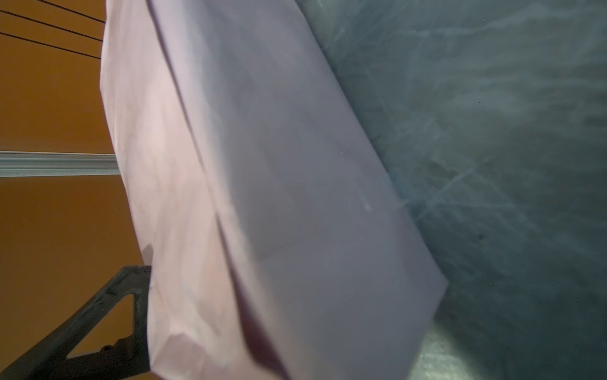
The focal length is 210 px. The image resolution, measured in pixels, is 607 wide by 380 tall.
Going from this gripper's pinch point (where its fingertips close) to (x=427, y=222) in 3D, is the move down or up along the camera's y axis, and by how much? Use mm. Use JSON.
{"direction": "up", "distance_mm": 35}

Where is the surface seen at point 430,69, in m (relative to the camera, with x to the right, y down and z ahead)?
(0.053, -0.042, 0.084)

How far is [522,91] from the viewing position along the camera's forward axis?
0.066m

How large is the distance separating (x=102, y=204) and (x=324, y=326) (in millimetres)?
758

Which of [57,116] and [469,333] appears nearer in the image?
[469,333]

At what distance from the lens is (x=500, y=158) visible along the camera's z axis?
0.070 meters

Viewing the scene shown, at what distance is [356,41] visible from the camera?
106mm

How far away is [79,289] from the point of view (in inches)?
19.71

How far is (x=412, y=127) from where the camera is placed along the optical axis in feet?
0.292

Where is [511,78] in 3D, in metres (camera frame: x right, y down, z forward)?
(0.068, -0.031, 0.067)

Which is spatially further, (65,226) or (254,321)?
(65,226)

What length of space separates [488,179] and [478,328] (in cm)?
5.0

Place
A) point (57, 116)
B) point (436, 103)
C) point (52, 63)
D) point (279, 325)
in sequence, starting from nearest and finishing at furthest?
point (279, 325)
point (436, 103)
point (52, 63)
point (57, 116)

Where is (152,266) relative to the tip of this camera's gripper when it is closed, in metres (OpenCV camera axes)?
(-0.080, -0.007, 0.025)

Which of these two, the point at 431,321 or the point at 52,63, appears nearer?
the point at 431,321

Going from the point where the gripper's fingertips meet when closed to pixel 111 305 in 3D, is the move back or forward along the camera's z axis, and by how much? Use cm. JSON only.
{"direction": "forward", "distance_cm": 1.7}

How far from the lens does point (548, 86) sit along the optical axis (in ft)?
0.203

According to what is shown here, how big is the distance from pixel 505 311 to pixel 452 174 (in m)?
0.045

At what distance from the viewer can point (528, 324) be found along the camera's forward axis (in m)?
0.067

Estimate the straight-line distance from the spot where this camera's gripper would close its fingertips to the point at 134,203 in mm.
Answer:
116

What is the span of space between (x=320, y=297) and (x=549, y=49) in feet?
0.317

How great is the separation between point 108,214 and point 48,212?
0.113m

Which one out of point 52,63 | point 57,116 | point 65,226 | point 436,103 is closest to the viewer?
point 436,103

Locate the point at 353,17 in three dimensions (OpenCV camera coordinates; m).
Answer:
(0.028, -0.077, 0.106)

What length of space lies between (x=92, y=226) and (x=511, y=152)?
2.587ft

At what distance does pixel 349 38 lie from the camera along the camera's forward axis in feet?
0.355

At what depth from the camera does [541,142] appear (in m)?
0.063
